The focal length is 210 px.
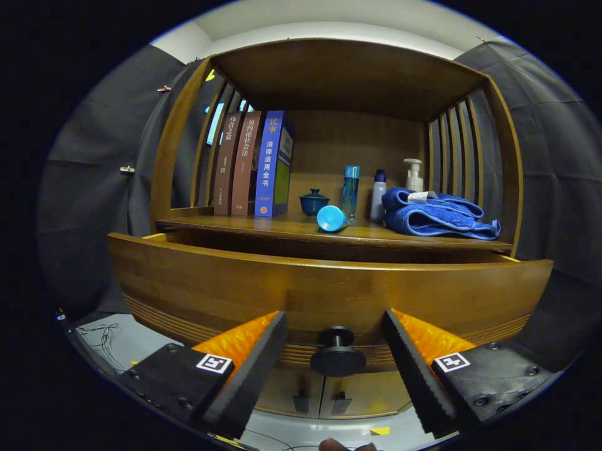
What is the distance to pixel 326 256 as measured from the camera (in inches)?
9.42

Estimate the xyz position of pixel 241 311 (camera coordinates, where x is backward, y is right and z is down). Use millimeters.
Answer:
(-144, -49, 76)

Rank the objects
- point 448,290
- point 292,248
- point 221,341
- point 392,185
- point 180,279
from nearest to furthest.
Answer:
point 221,341 → point 448,290 → point 180,279 → point 292,248 → point 392,185

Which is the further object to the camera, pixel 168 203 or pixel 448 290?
pixel 168 203

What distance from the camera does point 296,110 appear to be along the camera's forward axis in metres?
0.537

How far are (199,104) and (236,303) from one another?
4.198 feet

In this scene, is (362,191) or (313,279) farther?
(362,191)

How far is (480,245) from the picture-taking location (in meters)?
0.187

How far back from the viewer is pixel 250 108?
0.511 meters

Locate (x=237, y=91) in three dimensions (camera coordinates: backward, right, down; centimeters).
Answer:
(-40.0, -18.3, -39.2)

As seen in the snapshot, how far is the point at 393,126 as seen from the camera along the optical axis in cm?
49.9

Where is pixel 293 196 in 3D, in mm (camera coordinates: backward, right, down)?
(-569, -23, -93)

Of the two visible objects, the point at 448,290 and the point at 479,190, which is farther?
the point at 479,190

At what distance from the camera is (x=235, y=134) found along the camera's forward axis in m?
0.390

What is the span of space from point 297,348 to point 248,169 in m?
0.383

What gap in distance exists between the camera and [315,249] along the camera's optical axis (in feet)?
0.782

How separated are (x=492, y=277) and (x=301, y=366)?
189 mm

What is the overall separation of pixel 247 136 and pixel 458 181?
0.485 metres

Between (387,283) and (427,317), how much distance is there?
0.055 m

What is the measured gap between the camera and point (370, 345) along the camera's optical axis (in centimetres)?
13.1

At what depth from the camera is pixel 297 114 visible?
538 millimetres

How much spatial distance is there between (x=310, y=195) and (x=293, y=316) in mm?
363

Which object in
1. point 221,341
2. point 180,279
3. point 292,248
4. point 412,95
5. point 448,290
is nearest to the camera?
point 221,341
